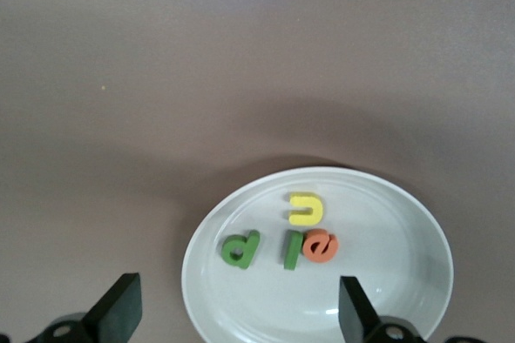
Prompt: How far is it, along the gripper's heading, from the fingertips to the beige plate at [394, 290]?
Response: 9.6 centimeters.

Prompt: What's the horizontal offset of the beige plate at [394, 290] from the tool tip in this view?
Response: 11.4 centimeters right.

